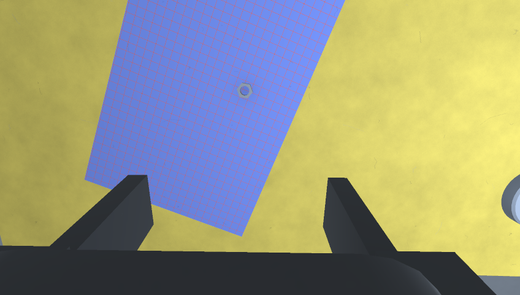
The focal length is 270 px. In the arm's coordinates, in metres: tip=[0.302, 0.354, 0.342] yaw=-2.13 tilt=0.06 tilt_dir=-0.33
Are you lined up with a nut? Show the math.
Nut: pixel (240, 92)
Going straight down, the gripper lands at: (258, 104)
Error right in the image ≈ -0.024 m
Error up in the image ≈ 0.017 m
Image right, in the arm's axes = (cos(yaw), sin(yaw)) = (cos(-2.13), sin(-2.13)) = (-0.531, -0.848)
Image up, in the arm's axes = (-sin(yaw), cos(yaw)) = (0.848, -0.531)
Move = error right × image right + error up × image up = -0.024 × (-0.531, -0.848) + 0.017 × (0.848, -0.531) = (0.027, 0.011) m
Goal = tip + move = (0.302, 0.354) + (0.027, 0.011) = (0.329, 0.365) m
Distance to move = √(0.027² + 0.011²) = 0.029 m
Lined up (within 0.02 m)? 0.029 ≥ 0.02, so no
